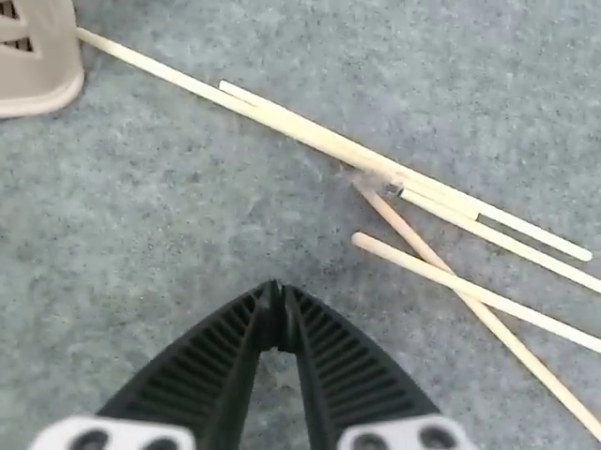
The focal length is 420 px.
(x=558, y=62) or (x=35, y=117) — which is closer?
(x=35, y=117)

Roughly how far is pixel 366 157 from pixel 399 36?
0.086 meters

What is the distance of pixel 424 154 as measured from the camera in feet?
0.695

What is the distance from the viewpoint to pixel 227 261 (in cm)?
17.0

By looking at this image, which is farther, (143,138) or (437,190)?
(437,190)

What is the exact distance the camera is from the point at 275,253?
176mm

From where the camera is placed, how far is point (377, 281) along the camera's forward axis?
0.183m

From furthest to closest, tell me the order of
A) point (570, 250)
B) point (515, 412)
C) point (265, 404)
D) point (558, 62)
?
point (558, 62) → point (570, 250) → point (515, 412) → point (265, 404)

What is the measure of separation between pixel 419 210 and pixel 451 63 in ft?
0.315

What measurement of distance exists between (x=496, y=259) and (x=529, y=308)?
0.026 metres

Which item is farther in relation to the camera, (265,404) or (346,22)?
(346,22)

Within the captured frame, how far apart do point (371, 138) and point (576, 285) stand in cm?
12.3

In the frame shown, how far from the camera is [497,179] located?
0.713 ft

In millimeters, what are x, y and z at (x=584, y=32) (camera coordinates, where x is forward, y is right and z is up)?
(278, 181, 127)

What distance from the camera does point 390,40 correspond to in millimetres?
233

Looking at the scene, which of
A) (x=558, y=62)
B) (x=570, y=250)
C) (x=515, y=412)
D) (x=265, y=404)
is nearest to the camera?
(x=265, y=404)

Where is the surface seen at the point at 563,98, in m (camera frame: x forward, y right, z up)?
(0.250, 0.149, 0.074)

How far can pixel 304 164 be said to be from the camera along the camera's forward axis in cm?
19.4

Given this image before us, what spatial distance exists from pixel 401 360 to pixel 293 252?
0.205 feet

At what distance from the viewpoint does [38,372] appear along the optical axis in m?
0.143

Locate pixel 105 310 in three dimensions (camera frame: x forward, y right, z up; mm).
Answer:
(154, -74, -31)

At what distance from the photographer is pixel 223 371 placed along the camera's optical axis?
9.4cm

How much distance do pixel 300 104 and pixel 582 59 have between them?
0.193m
